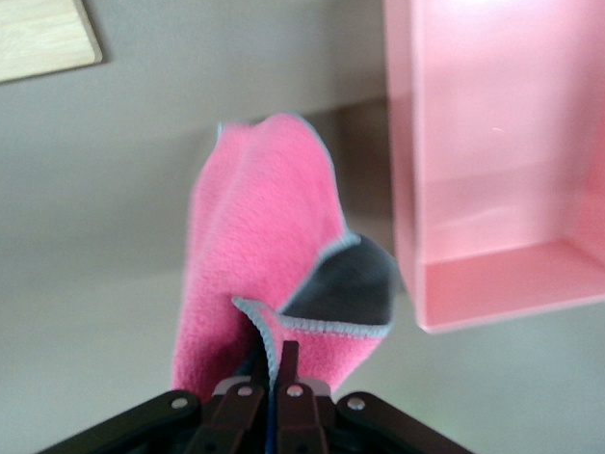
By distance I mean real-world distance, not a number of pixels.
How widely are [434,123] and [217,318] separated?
0.31m

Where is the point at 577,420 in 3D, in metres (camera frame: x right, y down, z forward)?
(0.470, 0.331, 0.627)

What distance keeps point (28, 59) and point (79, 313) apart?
278 mm

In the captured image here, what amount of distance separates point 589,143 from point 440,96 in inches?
7.20

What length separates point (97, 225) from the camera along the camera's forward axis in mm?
394

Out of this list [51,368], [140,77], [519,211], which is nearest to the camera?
[140,77]

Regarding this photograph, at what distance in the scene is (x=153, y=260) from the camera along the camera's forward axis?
419 mm

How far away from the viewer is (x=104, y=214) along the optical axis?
1.278ft

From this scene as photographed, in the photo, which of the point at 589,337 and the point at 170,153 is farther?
the point at 589,337

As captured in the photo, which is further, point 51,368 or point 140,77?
point 51,368

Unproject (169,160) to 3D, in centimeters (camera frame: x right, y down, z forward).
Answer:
(-13.3, -6.6, 37.1)

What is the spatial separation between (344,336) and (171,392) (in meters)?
0.09

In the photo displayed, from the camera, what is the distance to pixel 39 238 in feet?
1.30

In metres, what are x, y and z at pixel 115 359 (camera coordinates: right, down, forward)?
(-0.240, 0.169, 0.476)

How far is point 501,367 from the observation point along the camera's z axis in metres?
0.55

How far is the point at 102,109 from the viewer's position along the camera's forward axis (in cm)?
34.4

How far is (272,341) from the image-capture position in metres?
0.14

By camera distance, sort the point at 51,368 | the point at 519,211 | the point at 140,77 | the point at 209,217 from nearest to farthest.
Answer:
the point at 209,217 → the point at 140,77 → the point at 519,211 → the point at 51,368

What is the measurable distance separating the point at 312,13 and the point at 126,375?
18.99 inches

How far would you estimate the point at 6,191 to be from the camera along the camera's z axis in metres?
0.37

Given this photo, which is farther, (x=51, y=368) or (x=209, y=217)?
(x=51, y=368)

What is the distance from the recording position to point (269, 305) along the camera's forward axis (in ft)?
0.56

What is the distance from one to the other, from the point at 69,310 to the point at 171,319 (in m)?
0.12
